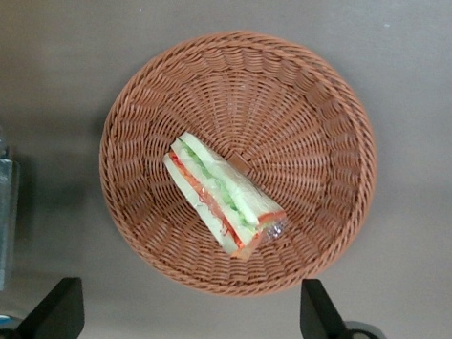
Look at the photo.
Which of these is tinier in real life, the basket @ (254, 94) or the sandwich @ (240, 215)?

sandwich

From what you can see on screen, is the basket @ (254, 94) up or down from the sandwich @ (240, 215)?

up

